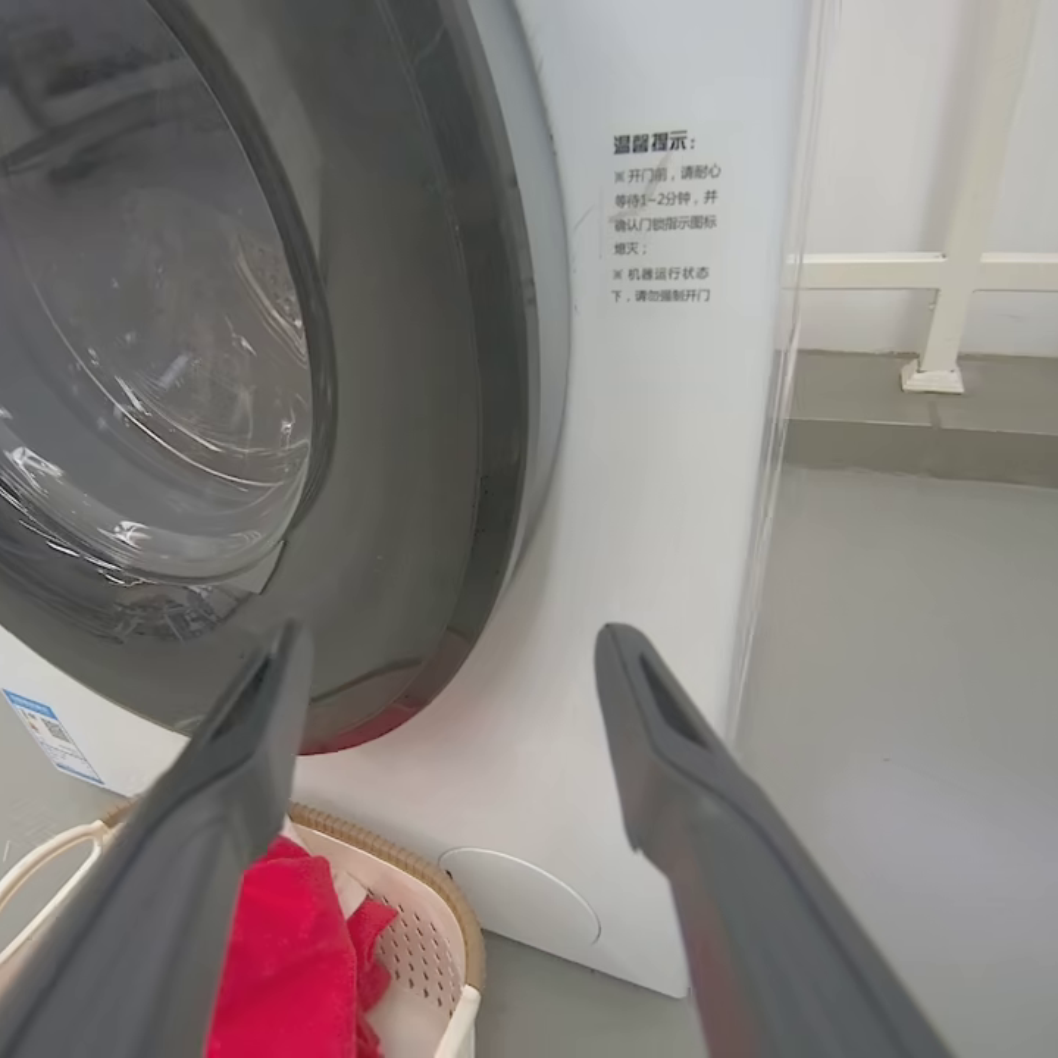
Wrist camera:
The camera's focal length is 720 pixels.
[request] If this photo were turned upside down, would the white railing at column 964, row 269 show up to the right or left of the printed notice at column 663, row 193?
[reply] Left
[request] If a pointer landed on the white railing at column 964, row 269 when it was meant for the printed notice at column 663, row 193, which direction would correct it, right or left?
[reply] Left
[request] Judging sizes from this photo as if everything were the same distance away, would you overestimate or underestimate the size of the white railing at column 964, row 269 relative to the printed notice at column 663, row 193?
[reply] Underestimate
